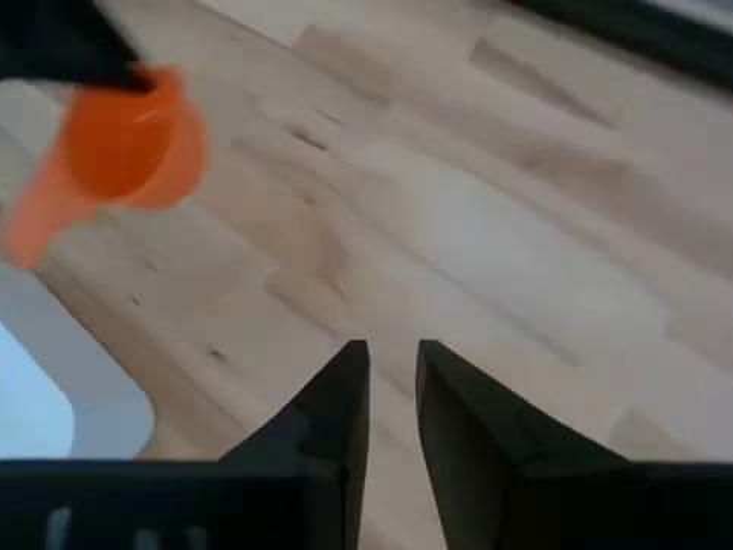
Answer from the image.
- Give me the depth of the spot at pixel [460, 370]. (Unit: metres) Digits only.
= 0.089
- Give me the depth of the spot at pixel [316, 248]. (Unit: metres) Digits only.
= 0.309
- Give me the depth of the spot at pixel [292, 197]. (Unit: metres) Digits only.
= 0.321
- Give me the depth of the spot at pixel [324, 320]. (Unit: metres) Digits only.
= 0.298
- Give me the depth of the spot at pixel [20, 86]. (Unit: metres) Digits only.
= 0.407
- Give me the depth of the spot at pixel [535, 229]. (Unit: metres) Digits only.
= 0.279
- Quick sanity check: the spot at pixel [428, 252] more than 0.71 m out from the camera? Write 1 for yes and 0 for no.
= 0
